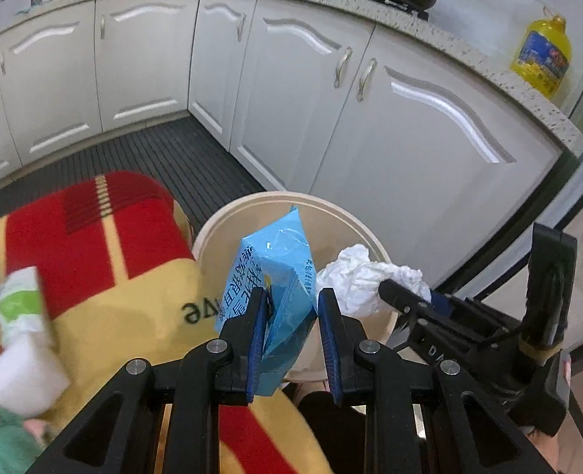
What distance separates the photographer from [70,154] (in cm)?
90.6

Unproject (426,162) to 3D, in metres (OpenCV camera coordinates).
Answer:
(0.275, -0.152, 0.483)

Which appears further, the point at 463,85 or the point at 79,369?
the point at 463,85

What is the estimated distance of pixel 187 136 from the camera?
1150 millimetres

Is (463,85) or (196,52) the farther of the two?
(196,52)

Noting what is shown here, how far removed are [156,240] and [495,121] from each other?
0.531 meters

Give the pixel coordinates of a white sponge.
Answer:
(28, 373)

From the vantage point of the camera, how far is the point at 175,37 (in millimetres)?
862

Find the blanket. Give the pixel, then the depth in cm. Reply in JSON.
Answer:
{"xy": [121, 296], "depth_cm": 17.5}

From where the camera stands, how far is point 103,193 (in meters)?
0.231

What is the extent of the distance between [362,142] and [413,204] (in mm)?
185

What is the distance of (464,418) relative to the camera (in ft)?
0.151

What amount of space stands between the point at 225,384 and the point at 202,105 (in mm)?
1271

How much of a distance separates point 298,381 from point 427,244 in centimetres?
46.0

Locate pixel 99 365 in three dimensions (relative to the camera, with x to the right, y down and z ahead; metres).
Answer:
(-0.136, 0.092, 0.138)

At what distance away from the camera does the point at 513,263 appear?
321mm

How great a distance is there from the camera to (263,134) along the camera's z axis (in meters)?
0.848

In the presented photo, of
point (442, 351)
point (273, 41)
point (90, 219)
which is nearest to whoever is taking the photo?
point (442, 351)

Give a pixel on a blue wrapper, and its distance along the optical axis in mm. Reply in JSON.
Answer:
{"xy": [277, 262], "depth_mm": 126}

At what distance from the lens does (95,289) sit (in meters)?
0.171
